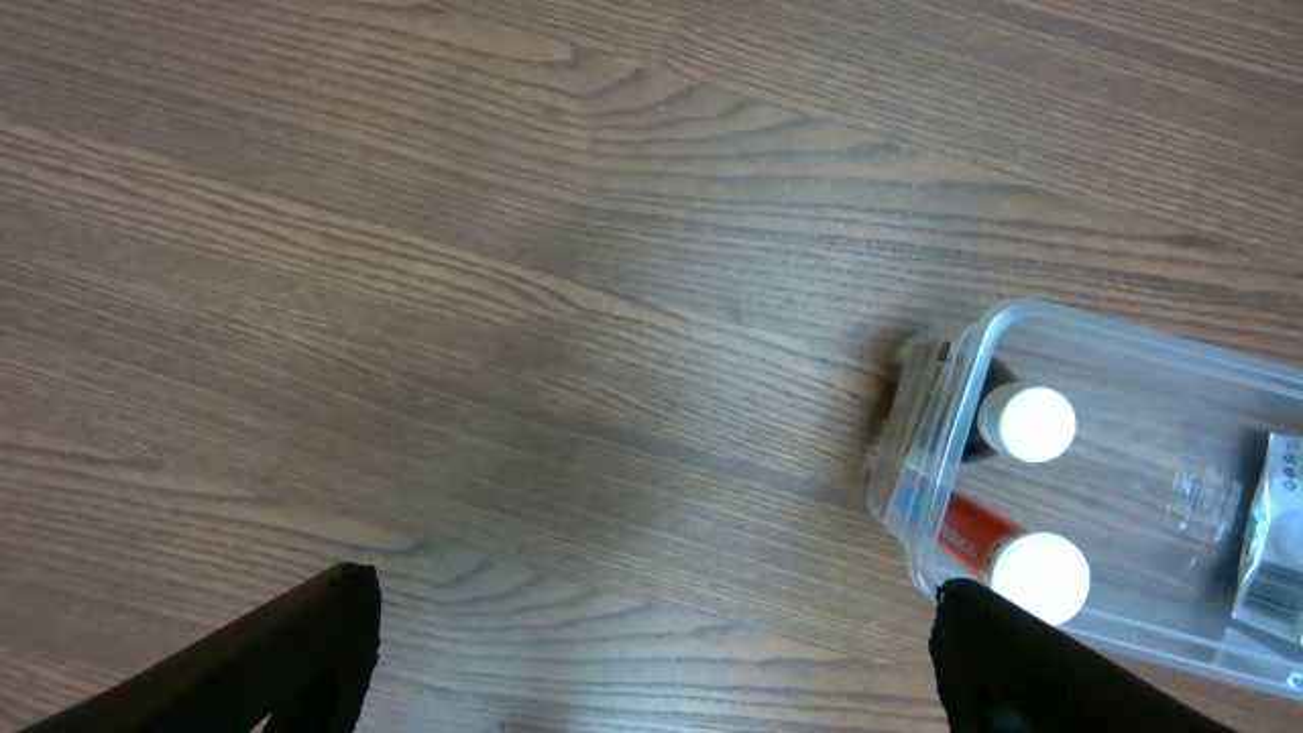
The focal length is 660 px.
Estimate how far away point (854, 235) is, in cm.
36.5
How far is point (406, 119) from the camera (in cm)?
35.6
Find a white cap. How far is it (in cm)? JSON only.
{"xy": [1039, 571], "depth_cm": 23.2}
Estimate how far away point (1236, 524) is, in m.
0.378
